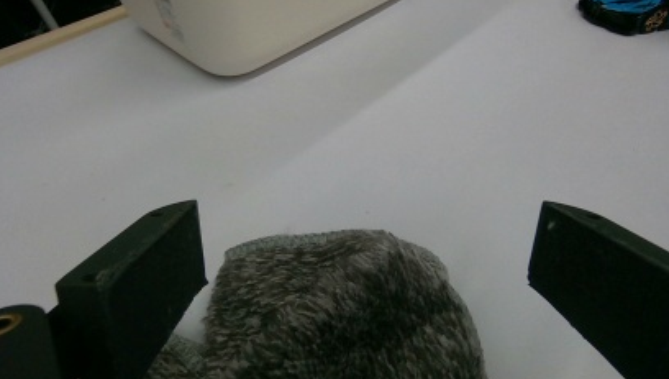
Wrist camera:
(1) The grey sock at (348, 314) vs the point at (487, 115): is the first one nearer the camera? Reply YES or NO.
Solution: YES
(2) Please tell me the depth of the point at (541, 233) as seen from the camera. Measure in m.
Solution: 0.094
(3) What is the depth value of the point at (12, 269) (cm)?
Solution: 17.7
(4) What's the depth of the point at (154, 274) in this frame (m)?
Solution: 0.072
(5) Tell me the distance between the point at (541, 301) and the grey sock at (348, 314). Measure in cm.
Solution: 9.9
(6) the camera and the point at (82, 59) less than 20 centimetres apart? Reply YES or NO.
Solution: NO
